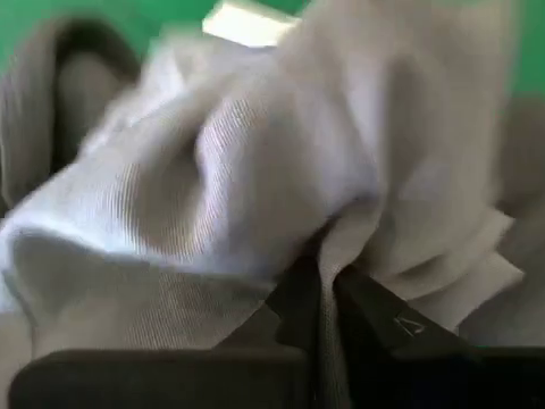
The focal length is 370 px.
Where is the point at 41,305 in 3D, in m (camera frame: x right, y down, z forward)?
(-0.072, 0.031, 0.116)

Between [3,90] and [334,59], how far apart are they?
0.126 meters

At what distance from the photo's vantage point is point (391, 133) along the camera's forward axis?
0.084 m

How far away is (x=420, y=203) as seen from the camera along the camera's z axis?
0.096m

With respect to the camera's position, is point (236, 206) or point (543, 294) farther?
point (543, 294)

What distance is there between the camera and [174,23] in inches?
9.98

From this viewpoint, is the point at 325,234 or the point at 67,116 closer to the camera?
the point at 325,234

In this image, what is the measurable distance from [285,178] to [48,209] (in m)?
0.064

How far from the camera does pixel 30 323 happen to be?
120 millimetres

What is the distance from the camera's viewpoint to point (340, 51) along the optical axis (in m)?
0.083

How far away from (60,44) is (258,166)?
120 mm

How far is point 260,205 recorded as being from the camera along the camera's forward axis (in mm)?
84

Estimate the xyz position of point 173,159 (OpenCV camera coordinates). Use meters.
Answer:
(-0.023, -0.010, 0.087)

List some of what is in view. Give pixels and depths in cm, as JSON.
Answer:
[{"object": "top grey towel", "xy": [349, 227], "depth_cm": 9.2}]

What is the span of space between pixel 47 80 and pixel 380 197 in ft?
0.433

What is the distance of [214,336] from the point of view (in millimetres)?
104

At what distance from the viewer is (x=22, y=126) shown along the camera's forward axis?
0.140 meters
